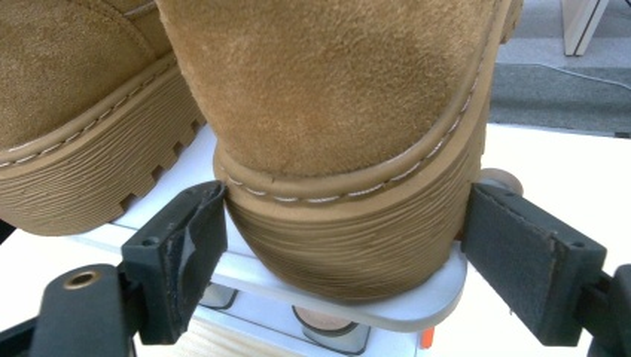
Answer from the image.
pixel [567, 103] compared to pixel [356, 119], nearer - pixel [356, 119]
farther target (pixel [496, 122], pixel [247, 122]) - pixel [496, 122]
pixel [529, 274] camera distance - 2.8 inches
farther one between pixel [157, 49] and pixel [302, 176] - pixel [157, 49]
